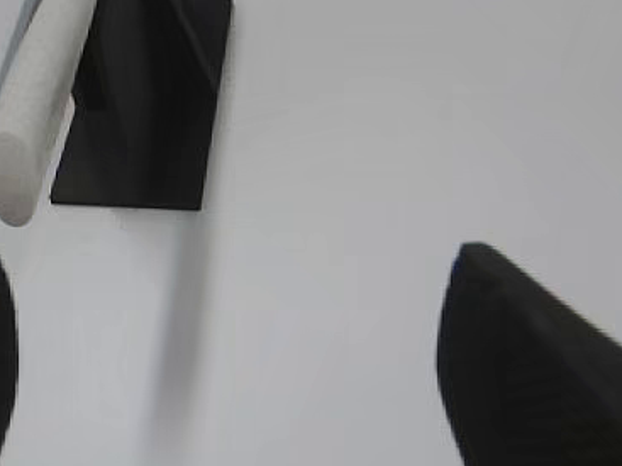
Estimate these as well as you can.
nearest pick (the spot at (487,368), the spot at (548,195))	spot at (487,368)
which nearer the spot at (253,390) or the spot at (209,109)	spot at (253,390)
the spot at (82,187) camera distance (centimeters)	42.3
